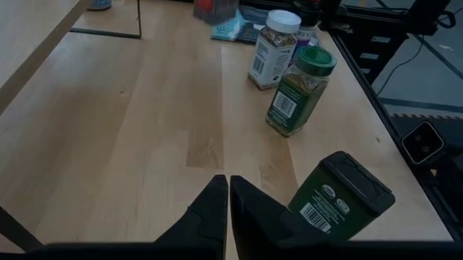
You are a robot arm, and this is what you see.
**Compute the distance along the gripper's forward axis from the finger tips to the white-capped jar at pixel (x=276, y=42). Measure in cm. Don't use digits.**
twenty-nine centimetres

**How far am I from the green-lidded jar at pixel (x=305, y=79), measured at the fingertips, in cm? Don't use digits.**
twenty-three centimetres

**According to the camera on the gripper, do we move up or down to point at the white-capped jar at pixel (x=276, y=42)?**
up

**Is it a move to the right to line the TCP up with the white-capped jar at pixel (x=276, y=42)? Answer yes or no.**
yes

